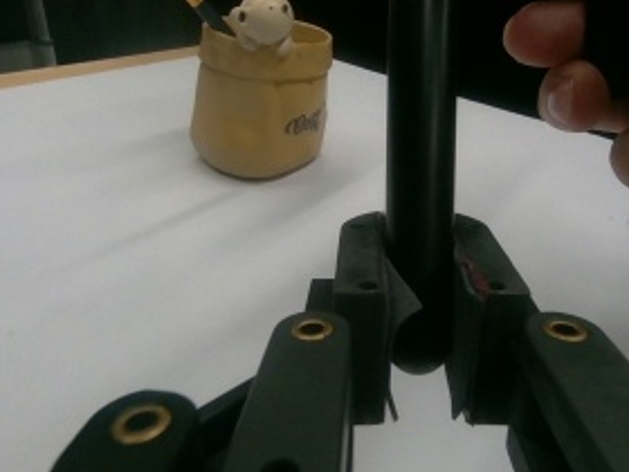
distant one of the surface at 57,261, the surface at 526,210: the surface at 526,210
distant one of the surface at 34,437, the surface at 585,214: the surface at 585,214
distant one of the surface at 254,268, the surface at 117,131: the surface at 117,131
range to the surface at 475,333: 3.0 in
the surface at 34,437 ↔ the surface at 475,333 distance: 5.5 in
